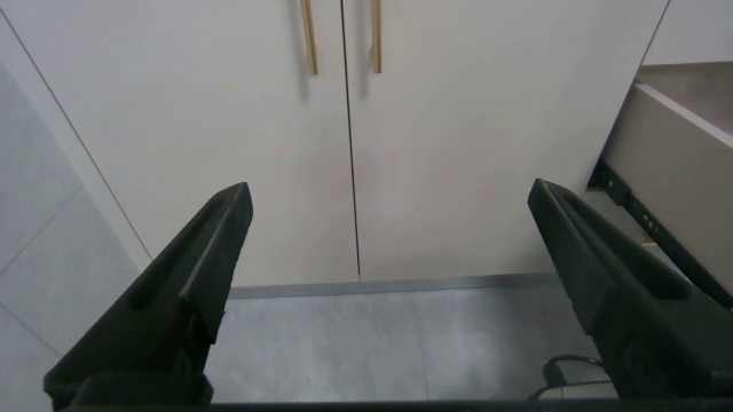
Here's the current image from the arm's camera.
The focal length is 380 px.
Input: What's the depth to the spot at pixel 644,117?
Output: about 53.9 centimeters
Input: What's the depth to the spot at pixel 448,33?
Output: about 48.5 centimeters
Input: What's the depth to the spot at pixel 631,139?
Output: about 56.7 centimeters
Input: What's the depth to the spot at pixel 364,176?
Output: about 63.7 centimeters
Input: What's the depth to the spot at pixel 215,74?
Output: about 50.7 centimeters
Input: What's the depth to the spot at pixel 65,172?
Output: about 57.4 centimeters
